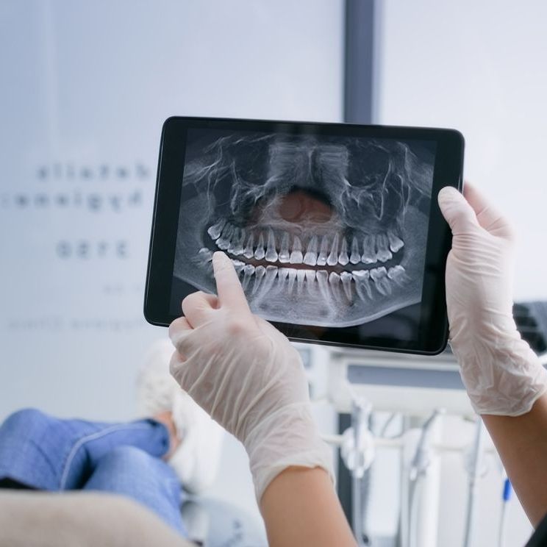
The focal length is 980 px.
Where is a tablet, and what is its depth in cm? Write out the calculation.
Pixel: (309, 227)
Edge pixels: (155, 198), (446, 251)
Span in pixels = sqrt((446 - 155)**2 + (251 - 198)**2) = 296 px
Real span ~ 22.1 cm
Distance from the camera = focal length * real span / span in pixels = 980 * 22.1 / 296 = 73.2 cm
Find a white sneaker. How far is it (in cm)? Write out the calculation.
Pixel: (185, 420)
Edge pixels: (148, 350), (210, 484)
Span in pixels = sqrt((210 - 148)**2 + (484 - 350)**2) = 148 px
Real span ~ 20.6 cm
Distance from the camera = focal length * real span / span in pixels = 980 * 20.6 / 148 = 136.4 cm
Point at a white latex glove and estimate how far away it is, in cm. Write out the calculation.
Pixel: (246, 378)
Edge pixels: (198, 292), (330, 475)
Span in pixels = sqrt((330 - 198)**2 + (475 - 292)**2) = 226 px
Real span ~ 16.2 cm
Distance from the camera = focal length * real span / span in pixels = 980 * 16.2 / 226 = 70.2 cm
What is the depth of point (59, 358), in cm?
145.2
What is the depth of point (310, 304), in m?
0.728
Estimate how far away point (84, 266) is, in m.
1.436
